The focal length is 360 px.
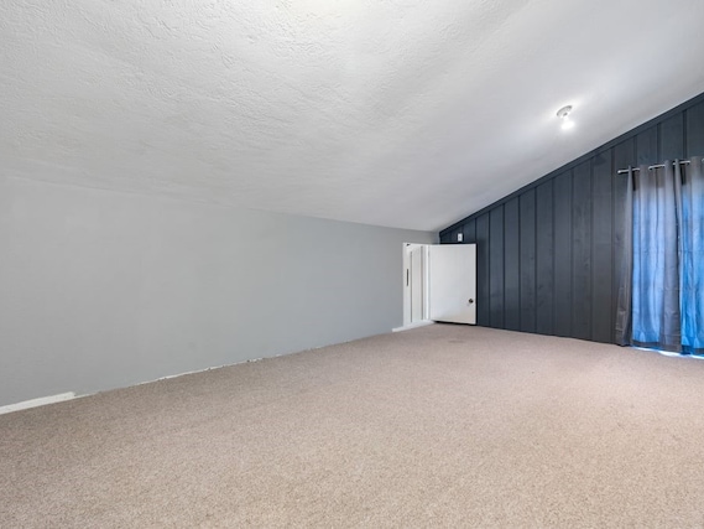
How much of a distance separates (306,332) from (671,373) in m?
3.61

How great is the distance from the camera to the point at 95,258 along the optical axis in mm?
2933

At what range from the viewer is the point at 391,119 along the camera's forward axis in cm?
286

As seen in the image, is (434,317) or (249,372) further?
(434,317)

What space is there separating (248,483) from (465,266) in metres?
4.95

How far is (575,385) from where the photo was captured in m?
2.91

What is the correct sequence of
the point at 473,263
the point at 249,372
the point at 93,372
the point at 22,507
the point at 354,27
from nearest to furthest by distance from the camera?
the point at 22,507 < the point at 354,27 < the point at 93,372 < the point at 249,372 < the point at 473,263

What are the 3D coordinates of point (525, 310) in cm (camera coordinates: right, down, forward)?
(256, 68, 532)

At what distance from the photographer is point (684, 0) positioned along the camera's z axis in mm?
2446

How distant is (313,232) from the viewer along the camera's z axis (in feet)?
14.6

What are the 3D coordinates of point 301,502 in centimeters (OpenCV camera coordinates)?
(-21, 98, 151)

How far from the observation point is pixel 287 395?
9.19 feet

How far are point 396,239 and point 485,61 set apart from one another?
3262mm

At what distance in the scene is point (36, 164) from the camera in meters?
2.51

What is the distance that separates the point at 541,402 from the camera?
255 cm

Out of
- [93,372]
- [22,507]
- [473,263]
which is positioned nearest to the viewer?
[22,507]

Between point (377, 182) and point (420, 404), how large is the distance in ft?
7.56

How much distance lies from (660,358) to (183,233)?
4945 millimetres

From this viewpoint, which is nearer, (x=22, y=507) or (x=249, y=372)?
(x=22, y=507)

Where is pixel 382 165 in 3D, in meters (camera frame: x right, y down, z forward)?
(0.31, -0.97, 3.57)

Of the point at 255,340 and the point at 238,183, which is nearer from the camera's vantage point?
the point at 238,183

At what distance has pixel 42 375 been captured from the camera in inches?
106

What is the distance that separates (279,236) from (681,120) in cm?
465
